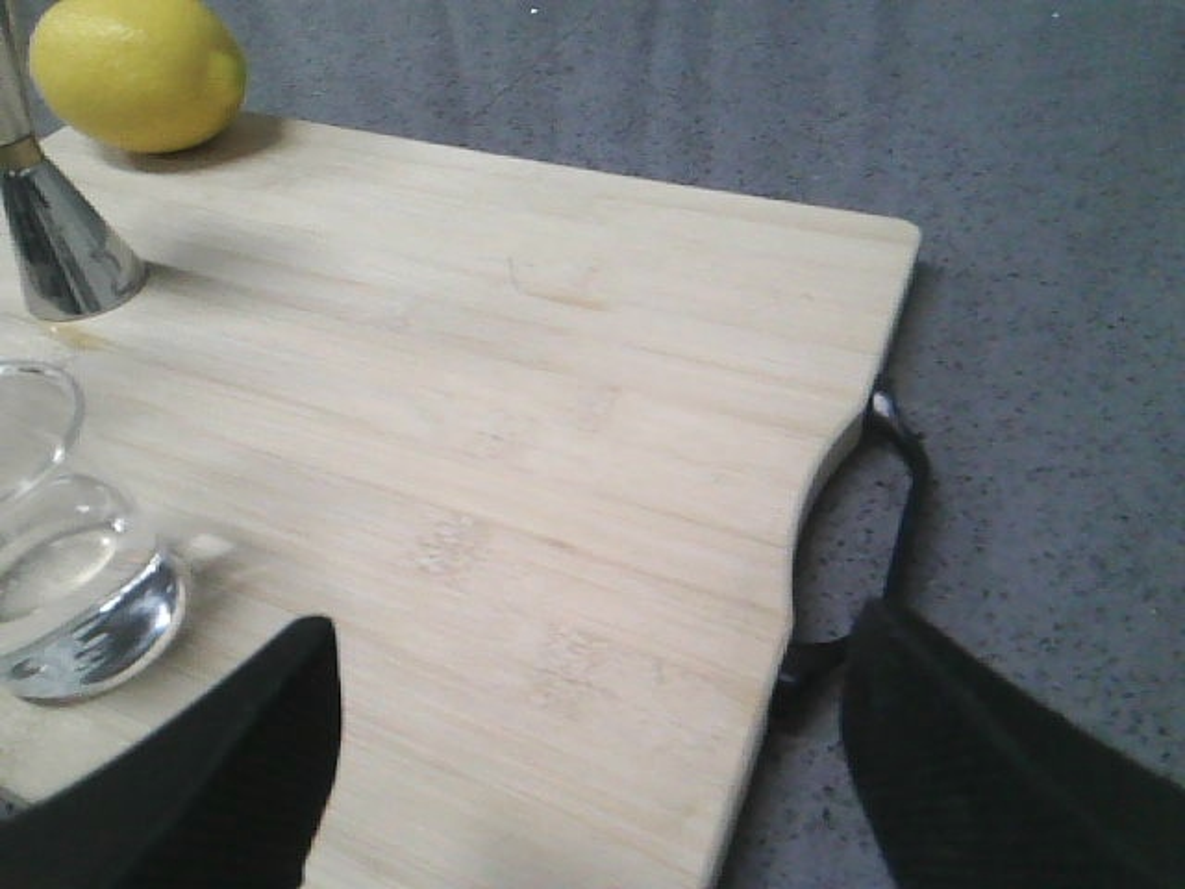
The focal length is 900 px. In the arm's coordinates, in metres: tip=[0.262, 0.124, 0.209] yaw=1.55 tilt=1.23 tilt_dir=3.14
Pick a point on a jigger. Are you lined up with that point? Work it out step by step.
Jigger: pixel (80, 269)
Where the gripper would land, going straight down: below the image
Error right in the image ≈ -0.170 m
Error up in the image ≈ 0.201 m
Image right, in the arm's axes = (cos(yaw), sin(yaw)) = (cos(1.55), sin(1.55)) = (0.021, 1.000)
Image up, in the arm's axes = (-sin(yaw), cos(yaw)) = (-1.000, 0.021)
Move = error right × image right + error up × image up = -0.170 × (0.021, 1.000) + 0.201 × (-1.000, 0.021) = (-0.205, -0.166) m
New position = tip + move = (0.262, 0.124) + (-0.205, -0.166) = (0.057, -0.042) m
Distance to move = √((-0.205)² + (-0.166)²) = 0.264 m
Lined up (within 0.02 m)? 0.264 ≥ 0.02, so no
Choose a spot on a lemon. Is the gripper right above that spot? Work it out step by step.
Lemon: pixel (145, 75)
Where the gripper would land, going straight down: below the image
Error right in the image ≈ -0.167 m
Error up in the image ≈ 0.289 m
Image right, in the arm's axes = (cos(yaw), sin(yaw)) = (cos(1.55), sin(1.55)) = (0.021, 1.000)
Image up, in the arm's axes = (-sin(yaw), cos(yaw)) = (-1.000, 0.021)
Move = error right × image right + error up × image up = -0.167 × (0.021, 1.000) + 0.289 × (-1.000, 0.021) = (-0.293, -0.161) m
New position = tip + move = (0.262, 0.124) + (-0.293, -0.161) = (-0.031, -0.037) m
Distance to move = √((-0.293)² + (-0.161)²) = 0.334 m
Lined up (within 0.02 m)? 0.334 ≥ 0.02, so no
